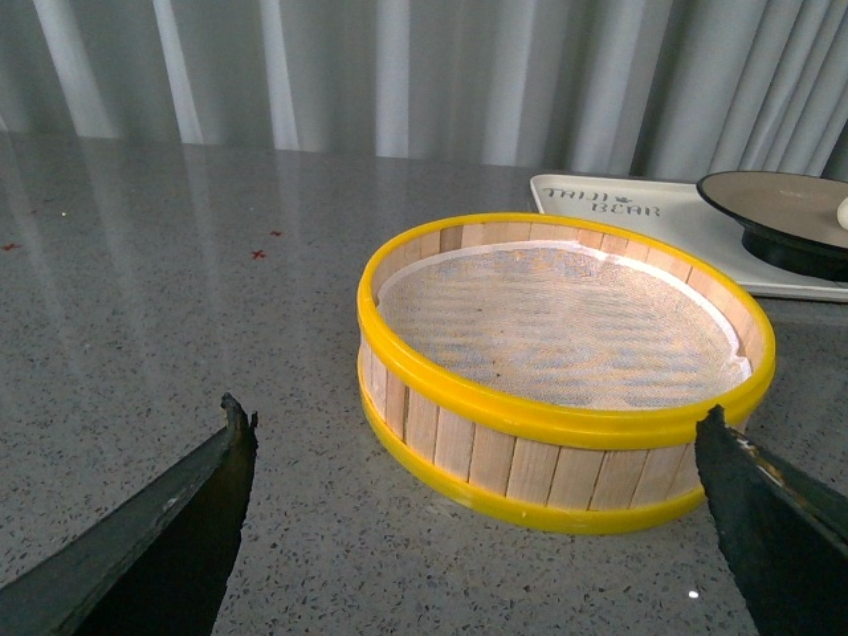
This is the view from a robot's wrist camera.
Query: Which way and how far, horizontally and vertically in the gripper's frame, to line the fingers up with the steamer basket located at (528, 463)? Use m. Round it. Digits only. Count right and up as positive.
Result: [0.03, -0.09]
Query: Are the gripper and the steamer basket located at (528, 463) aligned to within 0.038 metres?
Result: no
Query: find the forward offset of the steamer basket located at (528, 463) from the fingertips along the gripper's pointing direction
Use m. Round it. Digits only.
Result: 0.08
